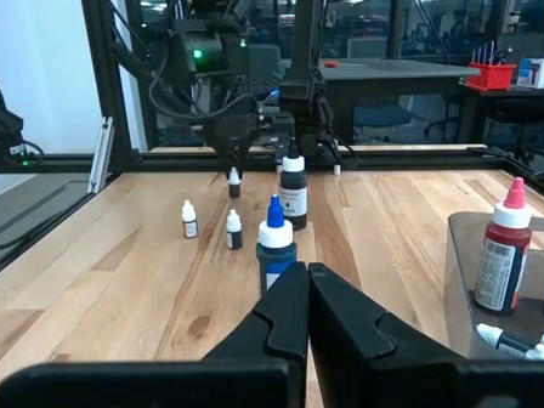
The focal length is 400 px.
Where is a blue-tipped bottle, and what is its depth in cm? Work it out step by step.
Location: (275, 249)
Edges: (256, 245), (293, 242)
Apparent size = sqrt((293 - 256)**2 + (245 - 242)**2) = 37 px
Physical size ~ 2.9 cm
Distance = focal length * physical size / apparent size = 400 * 2.9 / 37 = 31.4 cm
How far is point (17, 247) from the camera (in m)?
0.497
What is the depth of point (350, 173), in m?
0.735
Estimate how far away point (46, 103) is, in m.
3.371
